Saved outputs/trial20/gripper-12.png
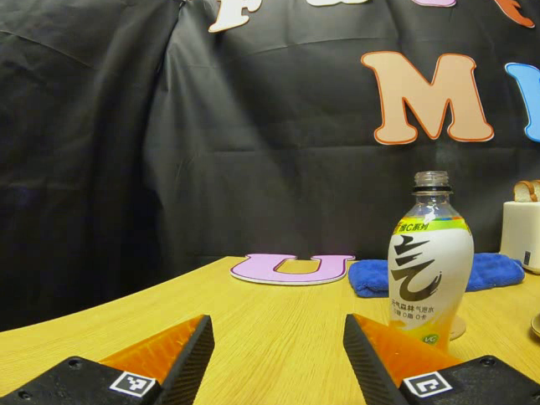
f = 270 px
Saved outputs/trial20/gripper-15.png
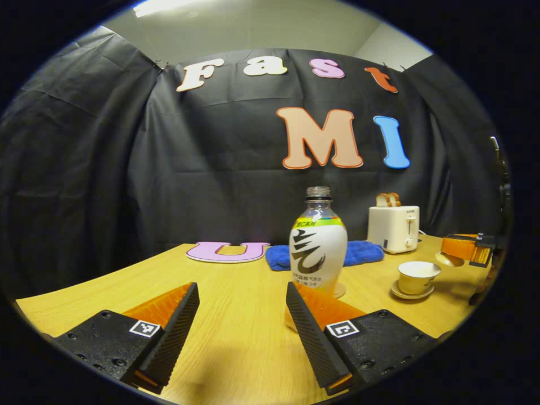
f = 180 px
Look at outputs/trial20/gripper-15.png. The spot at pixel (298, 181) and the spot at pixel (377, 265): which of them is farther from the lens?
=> the spot at pixel (298, 181)
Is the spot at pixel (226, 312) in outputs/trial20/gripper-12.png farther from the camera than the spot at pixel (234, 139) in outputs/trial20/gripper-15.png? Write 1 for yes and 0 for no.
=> 0
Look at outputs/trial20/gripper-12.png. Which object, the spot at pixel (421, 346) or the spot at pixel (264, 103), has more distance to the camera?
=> the spot at pixel (264, 103)
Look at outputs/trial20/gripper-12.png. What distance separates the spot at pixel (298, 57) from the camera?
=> 69.4 centimeters
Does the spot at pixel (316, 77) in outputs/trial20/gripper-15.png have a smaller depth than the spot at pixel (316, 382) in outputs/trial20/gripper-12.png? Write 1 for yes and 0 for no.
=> 0
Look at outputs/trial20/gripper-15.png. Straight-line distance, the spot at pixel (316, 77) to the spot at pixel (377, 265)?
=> 93.7 centimeters
